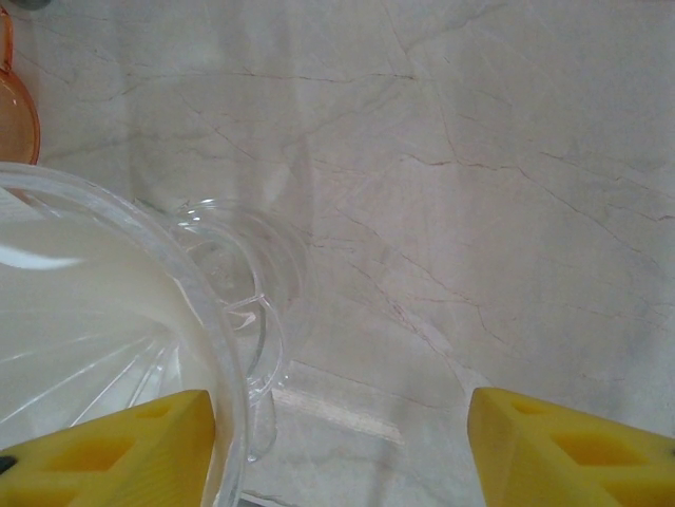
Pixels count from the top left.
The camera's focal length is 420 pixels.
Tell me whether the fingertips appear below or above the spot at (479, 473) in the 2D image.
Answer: Above
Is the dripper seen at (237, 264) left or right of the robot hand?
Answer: Left
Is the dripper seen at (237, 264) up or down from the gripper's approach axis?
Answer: Down
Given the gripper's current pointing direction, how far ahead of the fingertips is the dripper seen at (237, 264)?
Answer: About 16.0 cm
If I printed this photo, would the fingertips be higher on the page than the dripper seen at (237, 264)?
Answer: No
